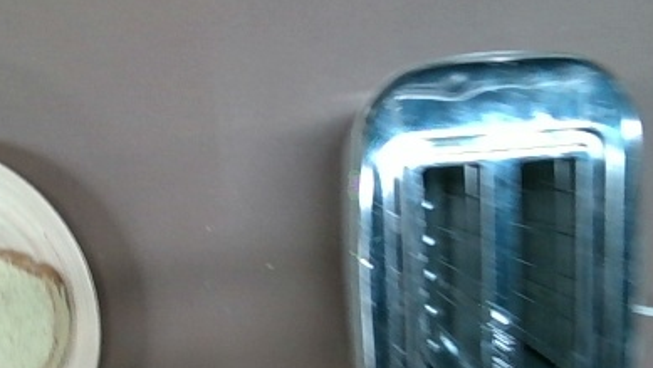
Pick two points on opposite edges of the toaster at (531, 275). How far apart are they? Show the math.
Actual size ≈ 16.2 cm
Opposite edges: (347, 271), (636, 278)
Apparent size = √((636 − 347)² + (278 − 271)²) = 289 px
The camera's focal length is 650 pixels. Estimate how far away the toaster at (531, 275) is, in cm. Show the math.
Depth = focal length × actual size ÷ apparent size = 650 × 16.2 ÷ 289 = 36.4 cm
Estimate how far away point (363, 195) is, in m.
0.36
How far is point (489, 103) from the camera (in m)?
0.34
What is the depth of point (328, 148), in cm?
53.2
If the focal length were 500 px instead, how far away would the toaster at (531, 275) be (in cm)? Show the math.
Depth = focal length × actual size ÷ apparent size = 500 × 16.2 ÷ 289 = 28.0 cm
